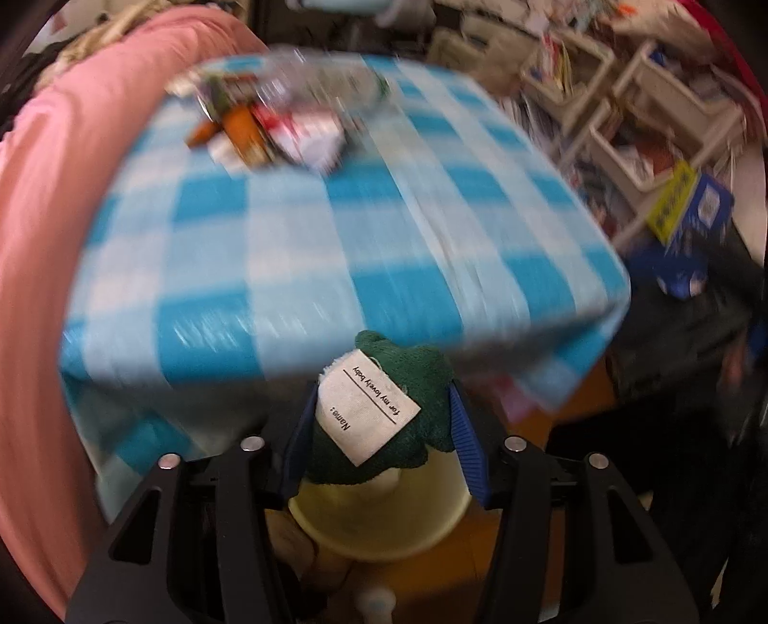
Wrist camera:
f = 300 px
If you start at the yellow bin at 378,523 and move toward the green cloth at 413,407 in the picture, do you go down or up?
up
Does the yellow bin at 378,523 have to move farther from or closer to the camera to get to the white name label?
closer
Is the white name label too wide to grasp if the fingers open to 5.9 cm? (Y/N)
N
